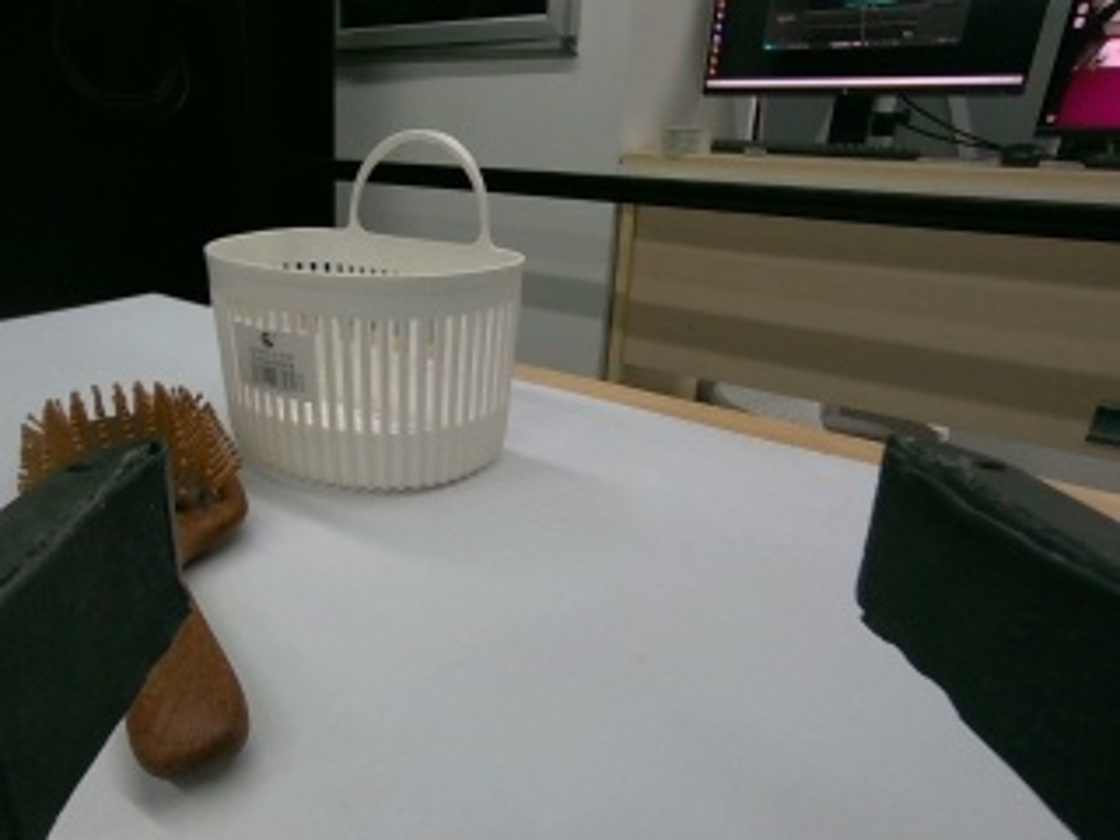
Input: Width of the basket please. Use cm.
Output: About 14.1 cm
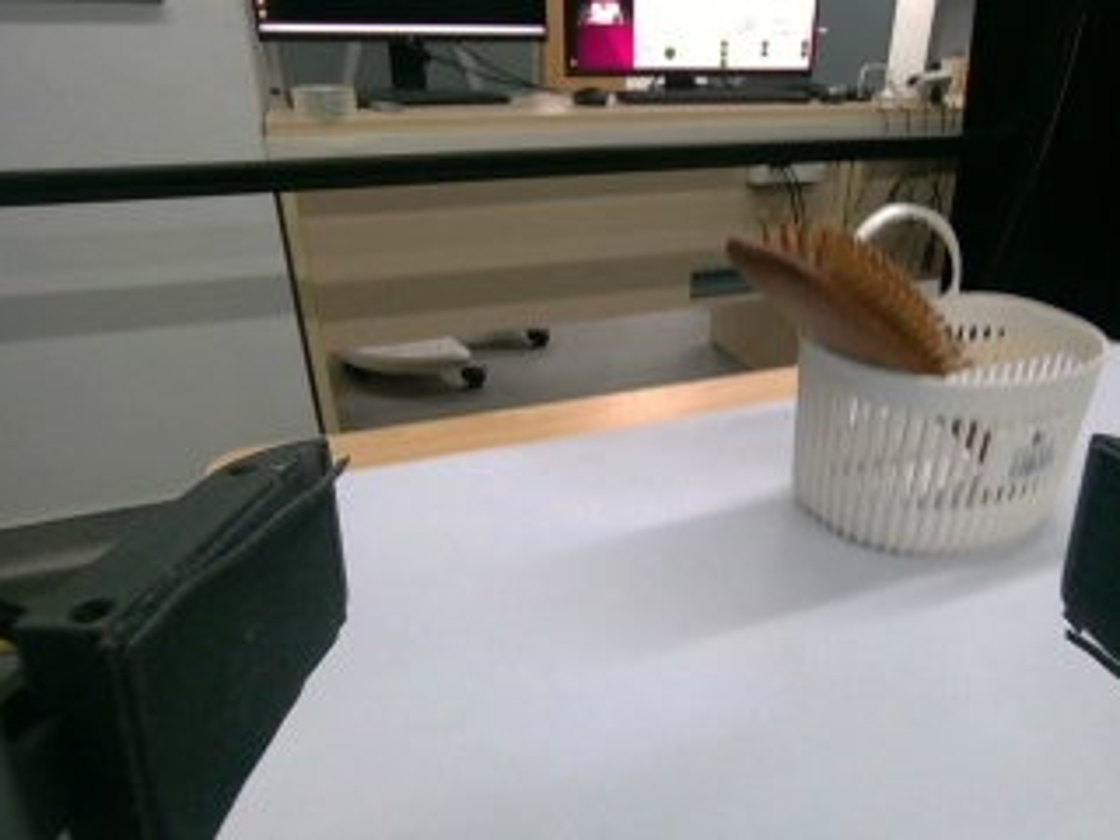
Input: Width of the brown wooden hairbrush please. Use cm.
Output: About 4.7 cm
